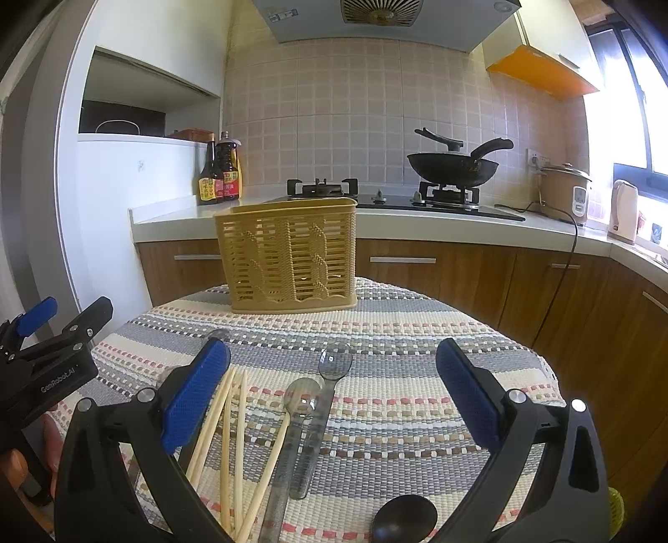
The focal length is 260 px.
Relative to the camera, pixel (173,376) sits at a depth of 0.07m.
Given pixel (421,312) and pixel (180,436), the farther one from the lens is pixel (421,312).
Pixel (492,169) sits 0.65m from the camera.
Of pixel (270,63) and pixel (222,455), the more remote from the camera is pixel (270,63).
